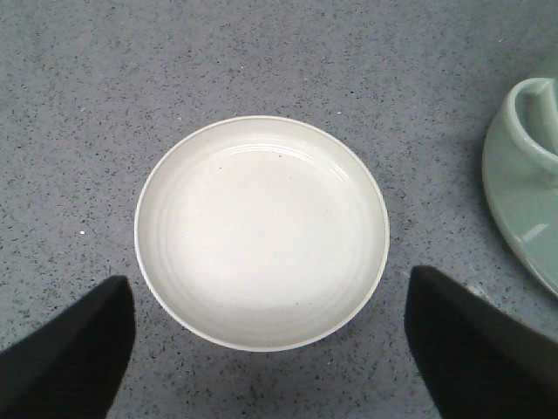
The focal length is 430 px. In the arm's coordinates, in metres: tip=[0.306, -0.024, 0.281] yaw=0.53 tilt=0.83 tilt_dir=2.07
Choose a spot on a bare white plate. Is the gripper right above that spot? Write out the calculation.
Bare white plate: pixel (262, 229)
Going straight down, the gripper lands at: (252, 362)
Error right in the image ~ 0.006 m
Error up in the image ~ 0.099 m
Image right, in the arm's axes = (cos(yaw), sin(yaw)) = (cos(0.53), sin(0.53)) = (0.863, 0.506)
Image up, in the arm's axes = (-sin(yaw), cos(yaw)) = (-0.506, 0.863)
Move = error right * image right + error up * image up = 0.006 * (0.863, 0.506) + 0.099 * (-0.506, 0.863) = (-0.045, 0.088) m
Target = tip + move = (0.306, -0.024) + (-0.045, 0.088) = (0.261, 0.064) m
Distance to move = sqrt((-0.045)**2 + 0.088**2) = 0.099 m
Lined up (within 0.02 m)? 0.099 >= 0.02, so no
